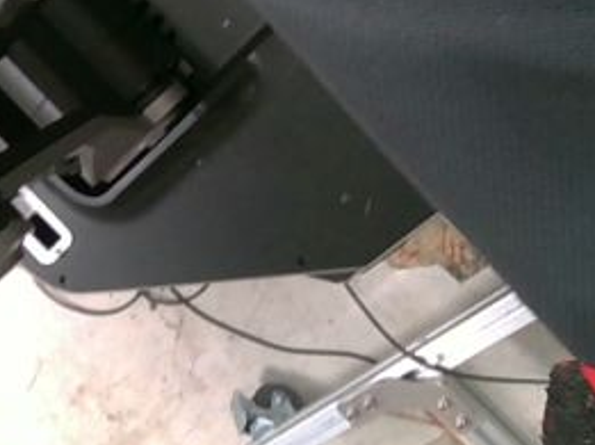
Guess how far the point at (279, 304) is from the lens. (in centimeters) The camera is 134.1 cm from the point at (279, 304).
Note to self: check how much farther the point at (454, 393) is from the camera than the point at (270, 163). (in centimeters) The point at (454, 393) is farther by 34.7 cm.
How far would I have to move to get from the point at (213, 432) to the point at (190, 51) in a straight line in centimeters? My estimate is 88.0 cm.
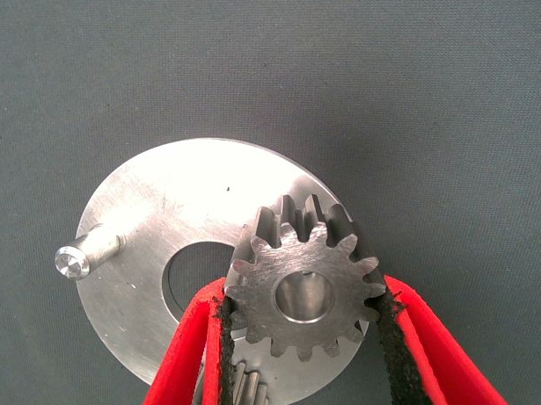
Guess how far the point at (313, 113) is from the lens. (in centimeters) The camera is 13.2 cm from the point at (313, 113).
How far would I have to move to get from the gear @ (304, 292) to the point at (337, 372) in a straight line in centimeters? My estimate is 8.6 cm.
